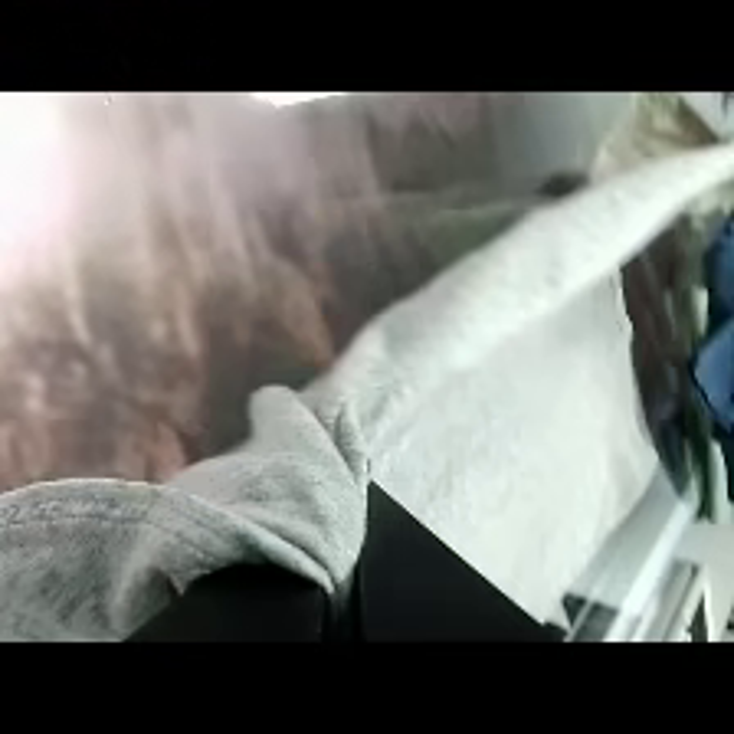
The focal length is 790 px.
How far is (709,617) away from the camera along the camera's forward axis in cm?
93.2

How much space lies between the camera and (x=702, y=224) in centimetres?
85.8

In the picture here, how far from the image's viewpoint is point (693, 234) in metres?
0.860

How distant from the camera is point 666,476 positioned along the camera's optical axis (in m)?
0.858

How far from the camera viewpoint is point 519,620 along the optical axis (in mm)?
109

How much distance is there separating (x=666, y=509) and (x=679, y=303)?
226 mm

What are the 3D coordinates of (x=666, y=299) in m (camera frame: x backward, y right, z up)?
(-0.869, 0.359, 0.088)

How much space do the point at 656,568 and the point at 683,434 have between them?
0.576 feet

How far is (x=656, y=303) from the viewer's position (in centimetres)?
86.3

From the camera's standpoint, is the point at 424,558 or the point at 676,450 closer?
the point at 424,558

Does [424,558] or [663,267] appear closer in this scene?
[424,558]

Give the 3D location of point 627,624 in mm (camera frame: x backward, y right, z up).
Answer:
(-747, 271, -233)

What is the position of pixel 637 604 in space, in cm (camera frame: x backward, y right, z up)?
(-76.9, 28.8, -22.0)

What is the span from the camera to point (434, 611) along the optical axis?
0.112 meters

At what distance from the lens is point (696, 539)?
3.067 ft

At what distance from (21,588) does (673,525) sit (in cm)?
85.9

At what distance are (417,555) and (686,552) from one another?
88.4cm

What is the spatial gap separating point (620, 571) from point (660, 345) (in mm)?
268

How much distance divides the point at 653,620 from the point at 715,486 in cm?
21.6

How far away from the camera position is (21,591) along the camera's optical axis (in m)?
0.113
